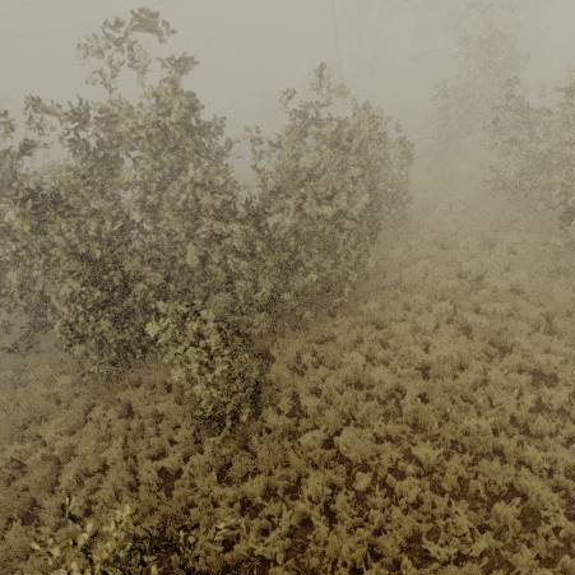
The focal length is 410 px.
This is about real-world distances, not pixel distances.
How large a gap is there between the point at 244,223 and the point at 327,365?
13.1 ft

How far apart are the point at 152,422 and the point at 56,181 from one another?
566cm

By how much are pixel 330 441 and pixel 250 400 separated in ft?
6.18

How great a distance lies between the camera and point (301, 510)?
7020 millimetres

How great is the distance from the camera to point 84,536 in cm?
316

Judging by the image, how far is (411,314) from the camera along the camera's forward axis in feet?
34.6

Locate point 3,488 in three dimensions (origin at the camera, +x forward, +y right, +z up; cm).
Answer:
(907, -606, -435)

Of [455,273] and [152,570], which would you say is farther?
[455,273]

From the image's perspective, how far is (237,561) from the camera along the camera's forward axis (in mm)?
6783

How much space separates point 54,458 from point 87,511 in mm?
2066

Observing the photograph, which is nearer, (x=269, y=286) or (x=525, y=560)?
(x=525, y=560)

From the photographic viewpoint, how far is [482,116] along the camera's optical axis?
64.5 ft

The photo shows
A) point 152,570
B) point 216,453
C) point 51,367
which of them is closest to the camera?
point 152,570

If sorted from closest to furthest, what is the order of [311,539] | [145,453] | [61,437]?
[311,539] < [145,453] < [61,437]

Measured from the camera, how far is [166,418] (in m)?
10.0

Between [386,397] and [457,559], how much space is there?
11.3ft

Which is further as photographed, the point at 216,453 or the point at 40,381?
the point at 40,381

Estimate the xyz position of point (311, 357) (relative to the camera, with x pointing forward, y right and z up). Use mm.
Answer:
(10046, 631, -1759)

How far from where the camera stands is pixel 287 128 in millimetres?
10855

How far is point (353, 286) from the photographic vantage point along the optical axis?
12.1m

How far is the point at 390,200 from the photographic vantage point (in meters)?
13.9

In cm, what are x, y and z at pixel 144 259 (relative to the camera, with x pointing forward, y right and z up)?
(998, -335, 64)
